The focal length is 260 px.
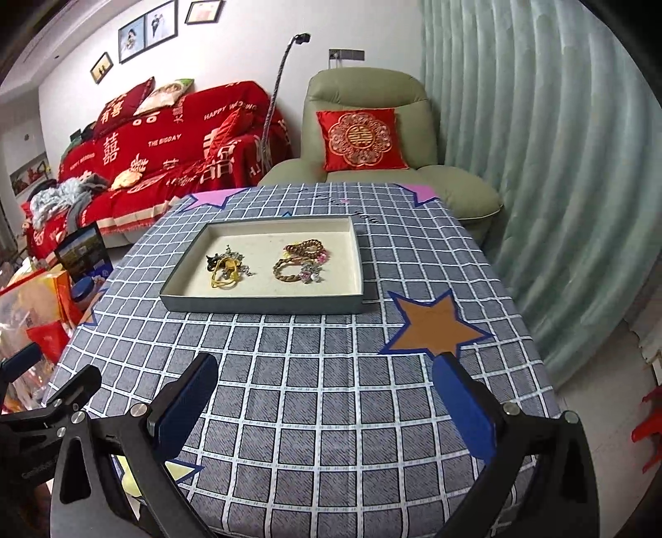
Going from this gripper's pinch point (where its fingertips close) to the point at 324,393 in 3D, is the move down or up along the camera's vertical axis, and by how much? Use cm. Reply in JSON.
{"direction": "down", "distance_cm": 7.9}

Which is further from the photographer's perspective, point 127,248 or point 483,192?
point 127,248

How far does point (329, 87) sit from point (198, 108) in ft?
3.05

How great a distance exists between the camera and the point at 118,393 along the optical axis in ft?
0.74

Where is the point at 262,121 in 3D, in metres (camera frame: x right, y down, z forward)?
(-0.399, -1.055, 1.386)

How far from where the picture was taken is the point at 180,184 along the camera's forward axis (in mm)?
1086

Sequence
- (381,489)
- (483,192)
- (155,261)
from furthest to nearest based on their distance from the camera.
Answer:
(483,192) → (155,261) → (381,489)

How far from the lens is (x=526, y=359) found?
24.9 centimetres

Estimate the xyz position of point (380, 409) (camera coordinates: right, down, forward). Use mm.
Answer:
(57, 129, 231)

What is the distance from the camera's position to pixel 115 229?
117.2 centimetres

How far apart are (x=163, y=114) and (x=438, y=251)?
201.7cm

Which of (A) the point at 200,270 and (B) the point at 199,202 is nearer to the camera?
(A) the point at 200,270

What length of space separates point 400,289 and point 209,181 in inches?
40.95

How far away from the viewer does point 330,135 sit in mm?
1111

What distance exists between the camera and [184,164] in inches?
53.47

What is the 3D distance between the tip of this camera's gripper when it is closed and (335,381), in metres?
0.15

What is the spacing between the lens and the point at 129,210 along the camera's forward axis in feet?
3.68

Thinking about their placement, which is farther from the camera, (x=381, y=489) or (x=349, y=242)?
(x=349, y=242)

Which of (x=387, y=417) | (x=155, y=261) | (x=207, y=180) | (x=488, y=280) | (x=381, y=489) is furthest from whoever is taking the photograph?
(x=207, y=180)

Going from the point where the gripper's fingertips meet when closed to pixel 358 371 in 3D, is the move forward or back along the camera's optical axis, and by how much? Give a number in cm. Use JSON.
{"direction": "forward", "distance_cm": 13.7}

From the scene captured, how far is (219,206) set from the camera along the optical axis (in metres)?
0.61

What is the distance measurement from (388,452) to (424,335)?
15.3 cm

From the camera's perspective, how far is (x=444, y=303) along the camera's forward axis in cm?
33.8

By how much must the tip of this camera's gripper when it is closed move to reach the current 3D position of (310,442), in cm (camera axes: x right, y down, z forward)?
(-1.4, 11.6, 8.0)

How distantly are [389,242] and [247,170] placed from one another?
0.84 m

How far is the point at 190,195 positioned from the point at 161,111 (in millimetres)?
1383

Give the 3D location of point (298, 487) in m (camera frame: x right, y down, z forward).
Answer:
(-0.024, 0.184, 0.174)
